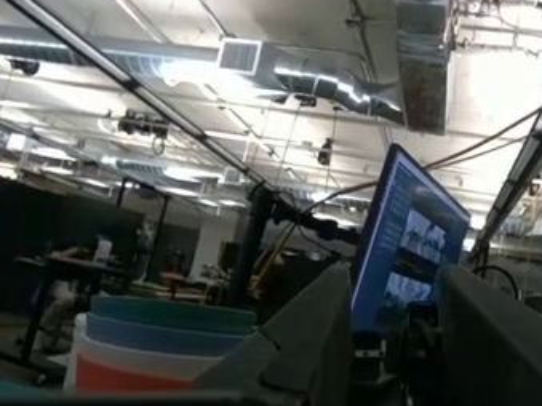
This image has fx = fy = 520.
Would you say the blue bowl @ (127, 334) is less than 0.6 meters from the gripper's fingertips? yes
